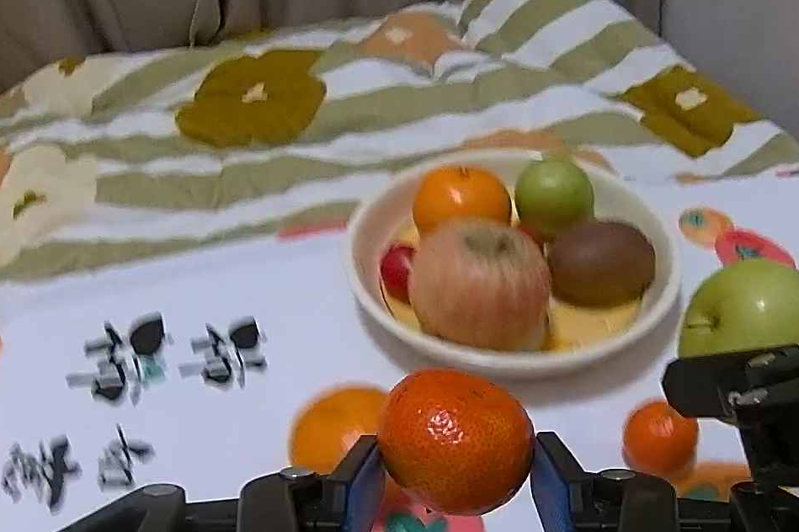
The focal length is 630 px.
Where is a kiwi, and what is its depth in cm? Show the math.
Pixel: (601, 264)
Edge pixels: (601, 220), (601, 305)
Size in the image = 305 - 220 = 85 px
Actual size ~ 5.0 cm
Distance from the camera = focal length * actual size / size in the image = 630 * 5.0 / 85 = 37.1 cm
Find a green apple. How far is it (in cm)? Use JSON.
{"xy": [755, 302], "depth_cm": 17.2}
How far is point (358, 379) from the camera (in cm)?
33.6
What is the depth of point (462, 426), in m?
0.135
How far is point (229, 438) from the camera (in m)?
0.307
